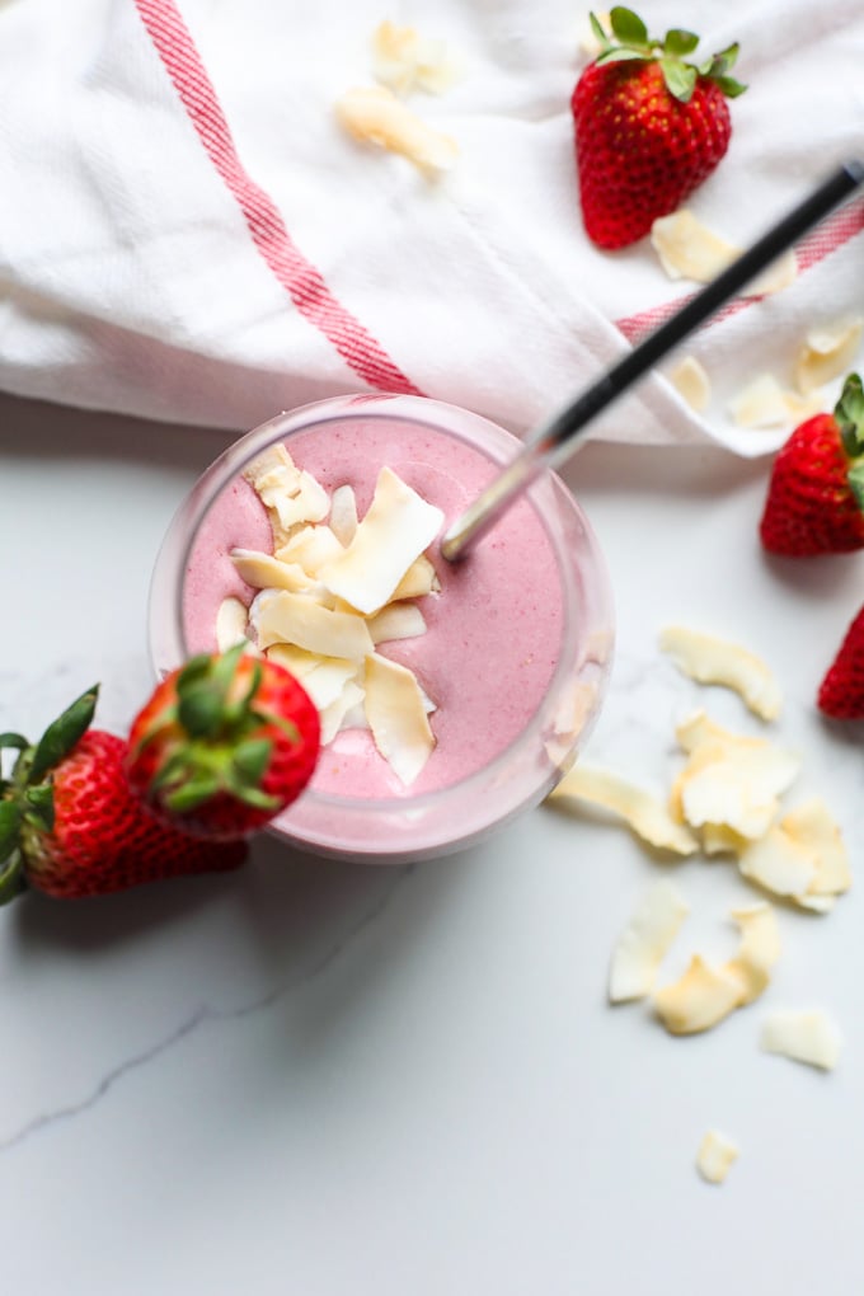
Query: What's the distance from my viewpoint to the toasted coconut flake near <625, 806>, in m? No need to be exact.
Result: Roughly 0.42 m.
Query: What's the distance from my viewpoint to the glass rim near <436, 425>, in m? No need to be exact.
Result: Roughly 0.38 m.
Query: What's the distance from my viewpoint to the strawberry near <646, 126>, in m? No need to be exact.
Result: Roughly 0.41 m.
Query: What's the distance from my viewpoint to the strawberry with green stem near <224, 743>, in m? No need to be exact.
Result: Roughly 0.32 m.
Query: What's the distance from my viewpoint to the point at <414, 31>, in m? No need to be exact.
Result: Roughly 0.42 m.
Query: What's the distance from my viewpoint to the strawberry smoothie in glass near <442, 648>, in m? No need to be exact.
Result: Roughly 0.38 m.
